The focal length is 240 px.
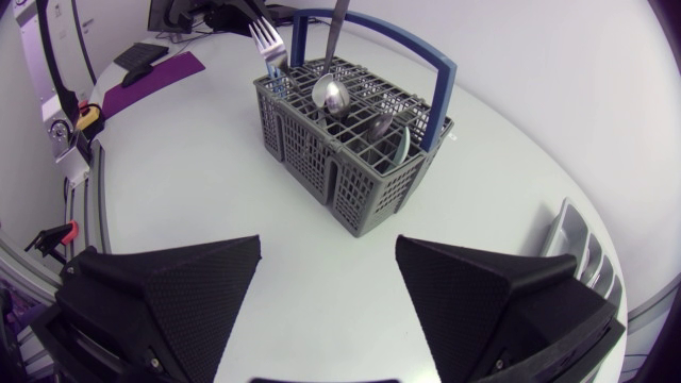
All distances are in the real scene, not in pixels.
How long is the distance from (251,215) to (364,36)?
0.797 metres

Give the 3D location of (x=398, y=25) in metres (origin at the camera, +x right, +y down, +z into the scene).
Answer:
(0.225, -0.512, 0.663)

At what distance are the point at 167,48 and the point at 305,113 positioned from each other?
84.1 centimetres

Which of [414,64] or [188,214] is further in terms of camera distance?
[414,64]

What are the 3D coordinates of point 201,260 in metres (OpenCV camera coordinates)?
(-0.037, 0.023, 0.059)

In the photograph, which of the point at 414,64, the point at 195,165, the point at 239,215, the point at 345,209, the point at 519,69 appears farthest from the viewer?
the point at 414,64

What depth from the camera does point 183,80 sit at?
0.530 meters

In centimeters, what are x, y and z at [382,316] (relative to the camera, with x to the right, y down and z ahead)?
(5.6, 14.9, 22.8)

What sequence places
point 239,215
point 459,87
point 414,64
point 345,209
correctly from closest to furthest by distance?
point 345,209, point 239,215, point 459,87, point 414,64

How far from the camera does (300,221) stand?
0.980 feet

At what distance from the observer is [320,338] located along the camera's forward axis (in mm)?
210

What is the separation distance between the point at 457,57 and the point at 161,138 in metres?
0.777

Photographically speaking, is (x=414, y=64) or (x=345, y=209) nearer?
(x=345, y=209)

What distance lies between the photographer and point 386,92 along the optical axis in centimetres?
28.5

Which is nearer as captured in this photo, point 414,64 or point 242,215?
point 242,215

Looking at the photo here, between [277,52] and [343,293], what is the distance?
0.890 feet

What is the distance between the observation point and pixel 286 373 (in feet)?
0.595

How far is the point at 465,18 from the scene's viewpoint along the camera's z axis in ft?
1.592

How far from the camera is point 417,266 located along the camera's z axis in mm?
83

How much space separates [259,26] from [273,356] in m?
0.353

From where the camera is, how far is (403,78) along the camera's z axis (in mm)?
589

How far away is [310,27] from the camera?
0.854m

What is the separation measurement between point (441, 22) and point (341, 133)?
618 millimetres
